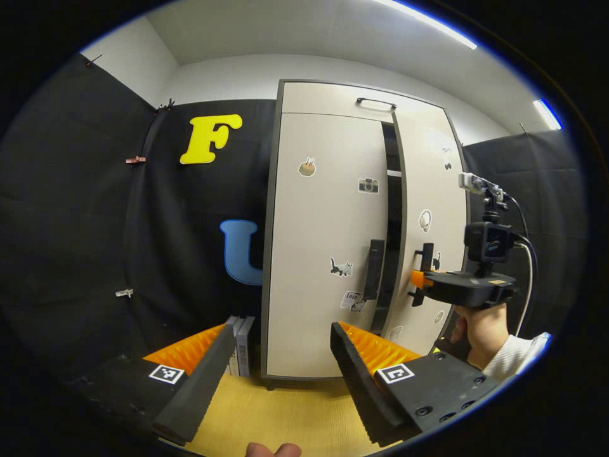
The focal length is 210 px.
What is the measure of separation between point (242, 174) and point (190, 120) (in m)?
0.460

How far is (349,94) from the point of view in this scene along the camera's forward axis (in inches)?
17.32

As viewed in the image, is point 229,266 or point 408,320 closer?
point 408,320

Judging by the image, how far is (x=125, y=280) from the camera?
619 millimetres

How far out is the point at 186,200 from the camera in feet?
2.549

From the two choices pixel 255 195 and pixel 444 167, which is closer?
pixel 444 167

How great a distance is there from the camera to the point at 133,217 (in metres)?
0.670

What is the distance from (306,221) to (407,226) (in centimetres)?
24.4

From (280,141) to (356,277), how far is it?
394 millimetres

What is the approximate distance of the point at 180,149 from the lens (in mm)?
758

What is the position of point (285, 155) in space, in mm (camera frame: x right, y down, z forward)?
(-39, -188, 430)

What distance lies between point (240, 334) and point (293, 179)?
0.547 m

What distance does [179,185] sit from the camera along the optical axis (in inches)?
30.13

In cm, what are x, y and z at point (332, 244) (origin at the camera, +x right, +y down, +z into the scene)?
(6.0, 3.8, 43.4)

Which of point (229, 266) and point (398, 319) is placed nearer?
point (398, 319)

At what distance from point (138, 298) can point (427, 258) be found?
3.762 ft

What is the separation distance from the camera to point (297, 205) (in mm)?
431

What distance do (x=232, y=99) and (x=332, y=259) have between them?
103.3 cm

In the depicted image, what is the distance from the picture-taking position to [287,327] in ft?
1.431

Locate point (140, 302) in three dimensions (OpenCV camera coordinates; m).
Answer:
(-0.783, 0.412, 0.682)

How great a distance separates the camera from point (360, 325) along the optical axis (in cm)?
44.2
